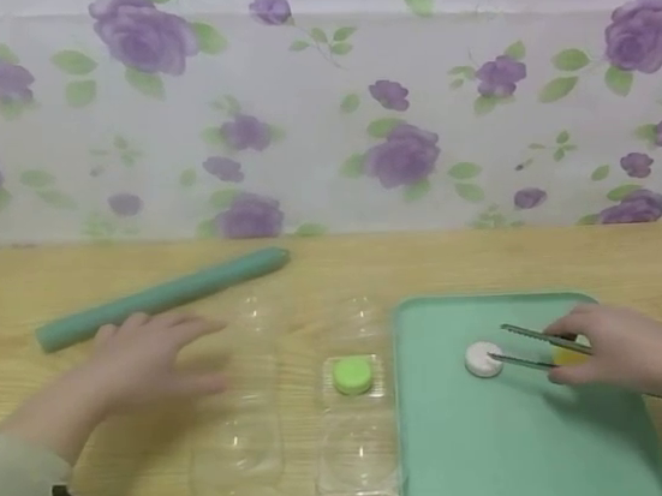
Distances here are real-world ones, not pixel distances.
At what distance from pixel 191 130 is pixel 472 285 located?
0.347 metres

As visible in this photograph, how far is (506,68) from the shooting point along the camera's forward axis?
55.5 cm

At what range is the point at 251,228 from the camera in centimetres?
71.4

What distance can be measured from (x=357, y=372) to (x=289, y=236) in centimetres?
23.3

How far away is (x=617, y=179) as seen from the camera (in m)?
0.651

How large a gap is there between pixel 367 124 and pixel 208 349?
294 millimetres

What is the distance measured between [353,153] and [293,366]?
0.254 metres

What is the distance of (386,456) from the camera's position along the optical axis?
0.490 metres

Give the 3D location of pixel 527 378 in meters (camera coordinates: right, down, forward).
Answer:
(0.186, 0.137, 0.540)

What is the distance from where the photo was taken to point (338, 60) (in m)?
0.555

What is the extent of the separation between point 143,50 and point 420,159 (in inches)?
11.55

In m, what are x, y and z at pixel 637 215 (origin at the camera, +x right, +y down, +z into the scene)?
(0.377, -0.045, 0.692)

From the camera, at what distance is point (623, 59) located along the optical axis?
550 millimetres

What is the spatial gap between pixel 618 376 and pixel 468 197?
0.310 meters

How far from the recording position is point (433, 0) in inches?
20.10

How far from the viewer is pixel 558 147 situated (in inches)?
24.39

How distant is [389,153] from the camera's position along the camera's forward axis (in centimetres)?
63.3

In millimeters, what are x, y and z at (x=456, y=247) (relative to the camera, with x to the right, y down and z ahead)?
(152, -1, 697)
